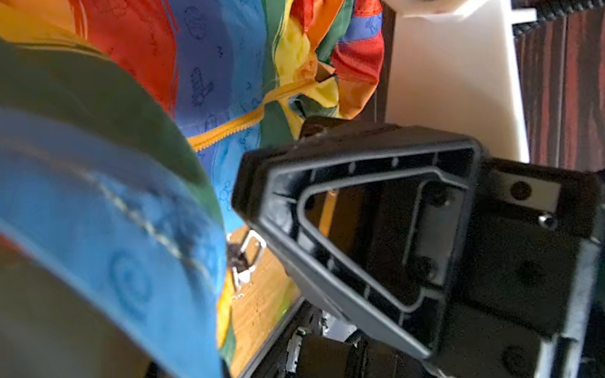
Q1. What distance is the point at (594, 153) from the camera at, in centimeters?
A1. 70.0

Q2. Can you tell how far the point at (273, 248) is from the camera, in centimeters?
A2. 13.6

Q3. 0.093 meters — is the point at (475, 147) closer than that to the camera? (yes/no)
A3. No

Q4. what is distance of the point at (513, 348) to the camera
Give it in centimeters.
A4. 16.2

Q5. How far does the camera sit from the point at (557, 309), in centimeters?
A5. 16.3

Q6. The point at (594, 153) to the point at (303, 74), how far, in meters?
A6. 0.445

